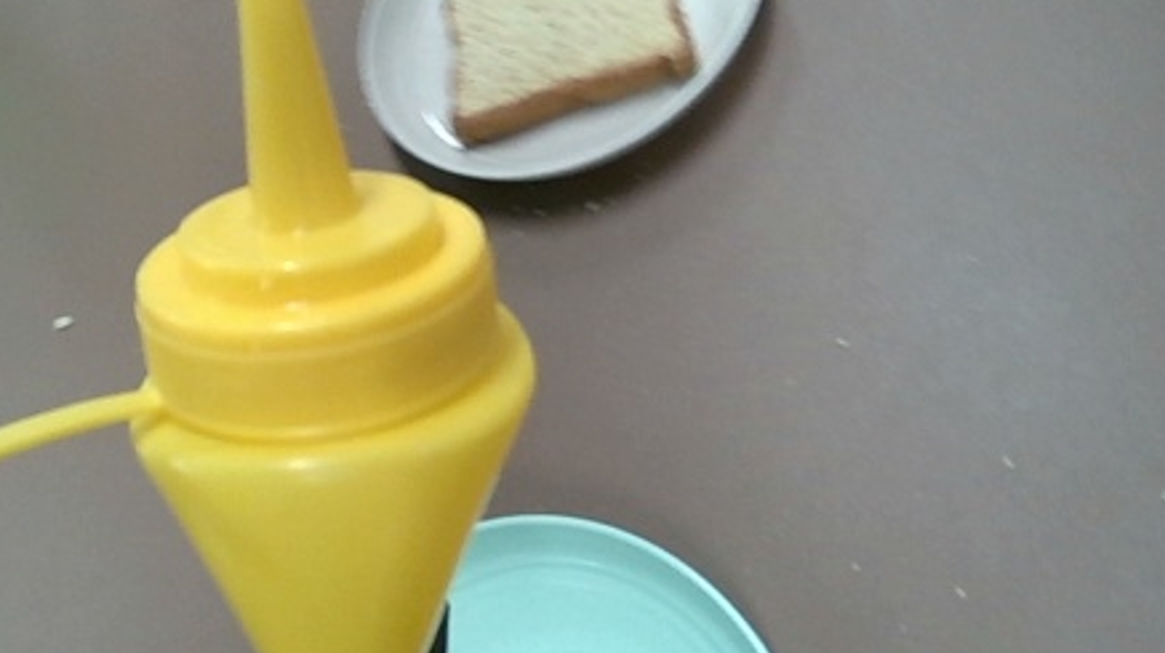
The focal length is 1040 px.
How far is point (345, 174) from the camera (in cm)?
9.9
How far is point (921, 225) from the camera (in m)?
0.388
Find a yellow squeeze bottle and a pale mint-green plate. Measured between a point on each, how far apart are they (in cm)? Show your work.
Yellow squeeze bottle: at (339, 366), depth ~ 9.2 cm
Pale mint-green plate: at (582, 627), depth ~ 37.3 cm
Offset in the image plane ~ 12.9 cm
Depth offset = 37.3 - 9.2 = 28.1 cm
Total distance = sqrt(offset in the image plane**2 + depth offset**2) = sqrt(12.9**2 + 28.1**2) = 30.9 cm
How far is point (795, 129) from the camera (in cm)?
42.7
